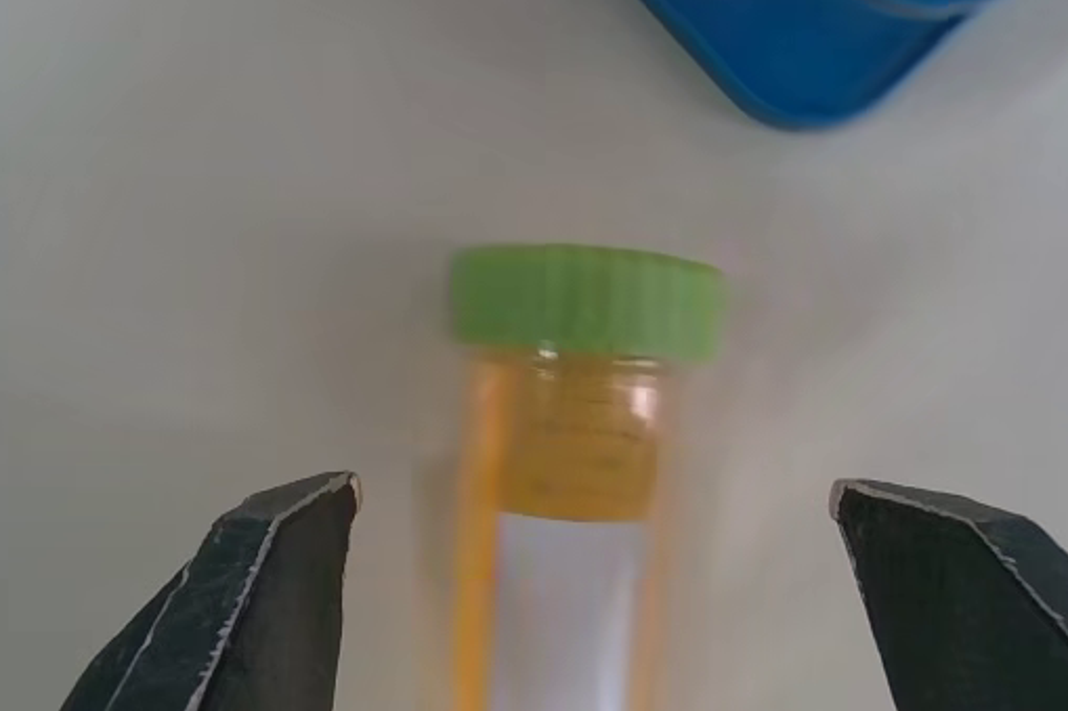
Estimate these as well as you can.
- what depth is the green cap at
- 11.0 cm
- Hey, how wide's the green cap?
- 1.4 cm
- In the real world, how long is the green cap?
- 4.1 cm
